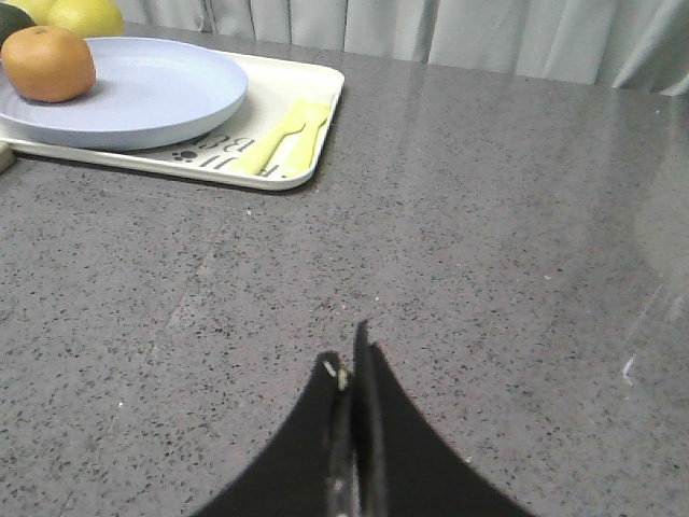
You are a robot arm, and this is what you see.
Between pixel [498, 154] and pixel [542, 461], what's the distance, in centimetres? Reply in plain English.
The direct distance between pixel [498, 154] and pixel [542, 461] works out to 32 centimetres.
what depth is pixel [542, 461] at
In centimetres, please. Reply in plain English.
The camera is separated from pixel [542, 461] by 25 centimetres.
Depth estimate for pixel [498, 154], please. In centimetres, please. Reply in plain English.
Looking through the camera, pixel [498, 154] is about 51 centimetres away.
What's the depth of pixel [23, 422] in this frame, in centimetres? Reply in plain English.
Pixel [23, 422] has a depth from the camera of 24 centimetres.
